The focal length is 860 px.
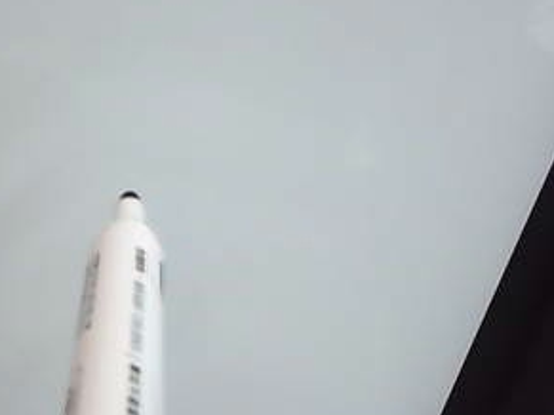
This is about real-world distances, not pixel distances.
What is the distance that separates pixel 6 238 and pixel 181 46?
4.23 inches

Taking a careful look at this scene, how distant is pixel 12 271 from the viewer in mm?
345

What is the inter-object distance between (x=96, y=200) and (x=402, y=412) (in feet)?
0.494

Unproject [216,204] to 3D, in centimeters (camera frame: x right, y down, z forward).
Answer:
(-2.3, -0.1, 32.7)

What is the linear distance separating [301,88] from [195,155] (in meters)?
0.046

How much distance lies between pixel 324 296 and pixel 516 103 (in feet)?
0.322

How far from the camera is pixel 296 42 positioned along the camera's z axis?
0.302 metres

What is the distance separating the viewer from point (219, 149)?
12.53 inches

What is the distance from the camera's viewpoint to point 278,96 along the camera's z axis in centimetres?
30.9

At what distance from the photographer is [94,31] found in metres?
0.304

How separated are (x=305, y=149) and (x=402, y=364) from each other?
0.320 ft

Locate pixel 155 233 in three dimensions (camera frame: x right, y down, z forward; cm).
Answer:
(-4.7, 1.0, 33.3)

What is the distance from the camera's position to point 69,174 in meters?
0.326

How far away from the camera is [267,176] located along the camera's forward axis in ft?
1.054

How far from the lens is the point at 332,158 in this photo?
0.317 metres

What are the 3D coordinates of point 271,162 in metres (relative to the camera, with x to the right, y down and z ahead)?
(-0.002, -0.016, 0.319)

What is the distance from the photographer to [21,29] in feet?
1.000

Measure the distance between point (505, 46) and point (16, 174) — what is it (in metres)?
0.181
